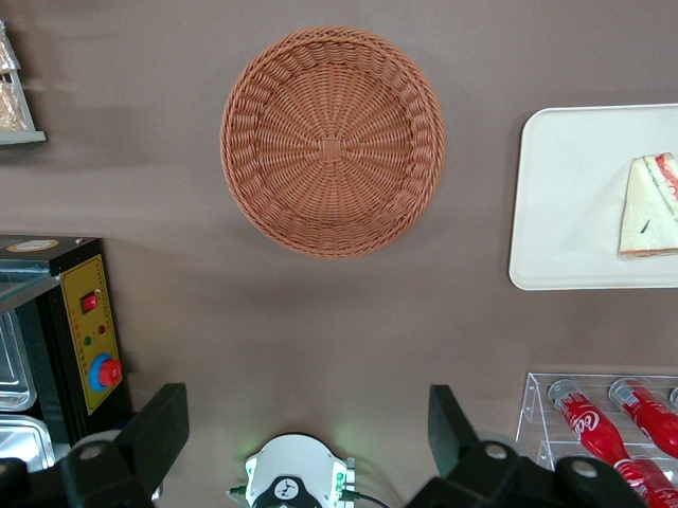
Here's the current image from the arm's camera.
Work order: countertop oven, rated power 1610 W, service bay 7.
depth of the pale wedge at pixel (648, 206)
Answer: 23.0 inches
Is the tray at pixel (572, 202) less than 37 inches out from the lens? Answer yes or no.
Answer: Yes
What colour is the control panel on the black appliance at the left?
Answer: The control panel is yellow.
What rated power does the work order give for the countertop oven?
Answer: 1610 W
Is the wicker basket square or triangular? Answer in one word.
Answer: Round
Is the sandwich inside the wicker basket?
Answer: No, it's on the tray.
